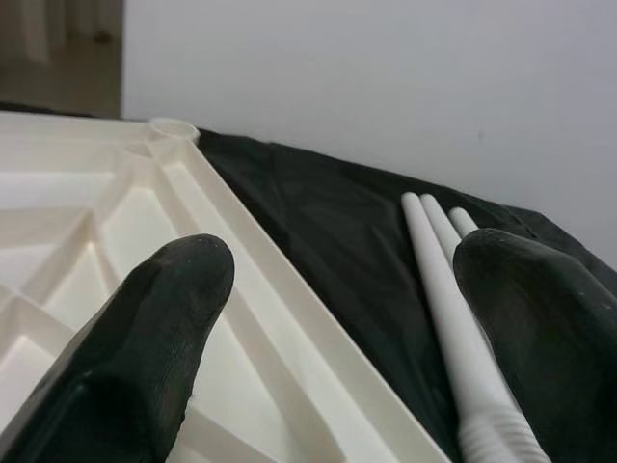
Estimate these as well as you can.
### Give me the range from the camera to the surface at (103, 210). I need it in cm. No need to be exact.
34

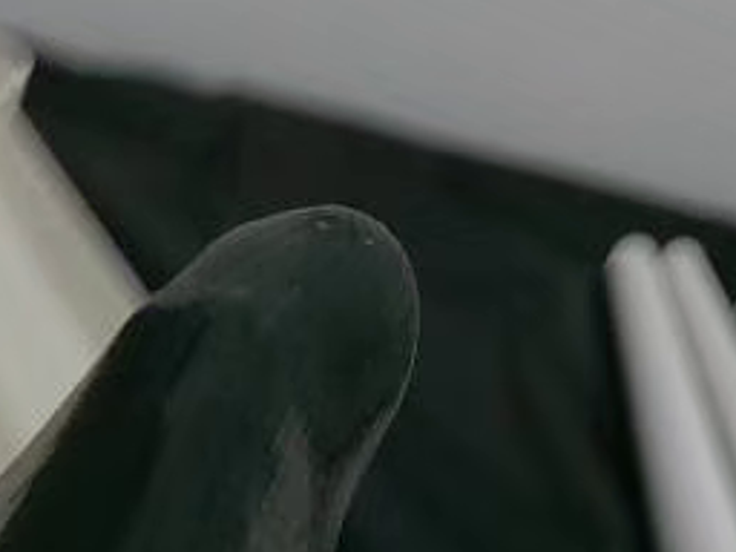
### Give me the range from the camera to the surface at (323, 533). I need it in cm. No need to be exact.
9

